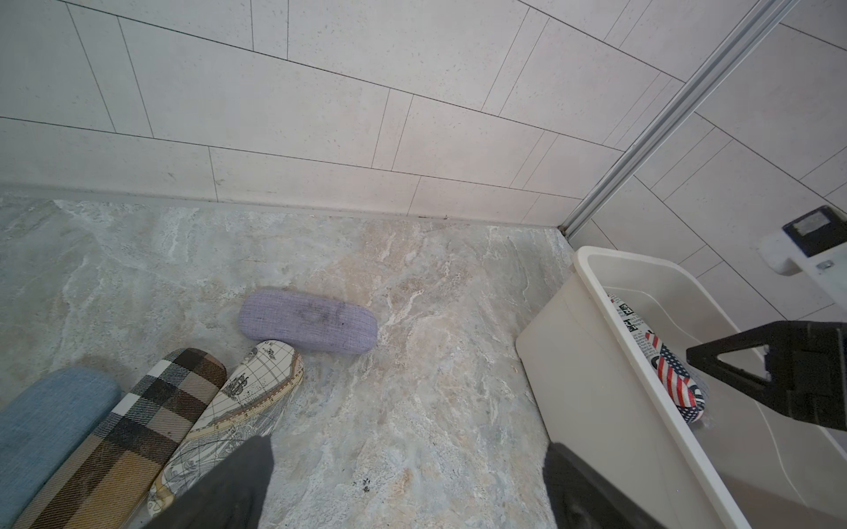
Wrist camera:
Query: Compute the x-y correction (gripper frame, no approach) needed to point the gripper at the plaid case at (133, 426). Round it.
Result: 22 cm left; 12 cm down
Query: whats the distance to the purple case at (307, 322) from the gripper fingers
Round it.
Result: 27 cm
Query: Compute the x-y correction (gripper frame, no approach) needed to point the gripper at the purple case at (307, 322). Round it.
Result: 12 cm left; 11 cm down
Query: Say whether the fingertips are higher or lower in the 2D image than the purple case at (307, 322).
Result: Lower
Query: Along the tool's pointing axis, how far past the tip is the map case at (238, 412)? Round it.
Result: 12 cm
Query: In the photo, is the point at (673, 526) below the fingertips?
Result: Yes
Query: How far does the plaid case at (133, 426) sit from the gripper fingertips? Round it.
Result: 27 cm
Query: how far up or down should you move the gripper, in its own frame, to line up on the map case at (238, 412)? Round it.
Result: 13 cm down
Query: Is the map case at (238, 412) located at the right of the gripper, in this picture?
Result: No
